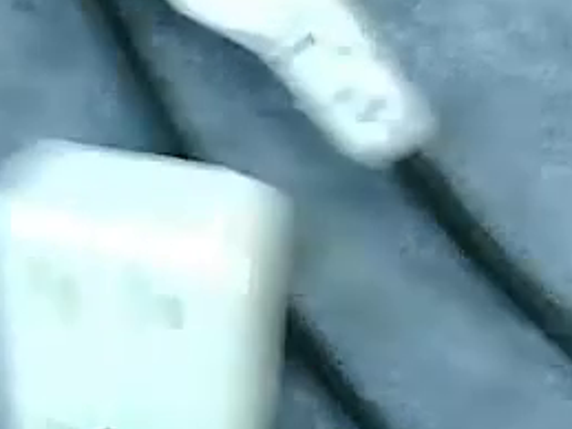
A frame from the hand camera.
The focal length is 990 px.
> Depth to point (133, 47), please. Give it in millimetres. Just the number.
121
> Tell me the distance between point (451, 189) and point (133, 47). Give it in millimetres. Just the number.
45
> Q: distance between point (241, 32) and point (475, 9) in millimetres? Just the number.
31
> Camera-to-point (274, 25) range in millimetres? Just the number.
111
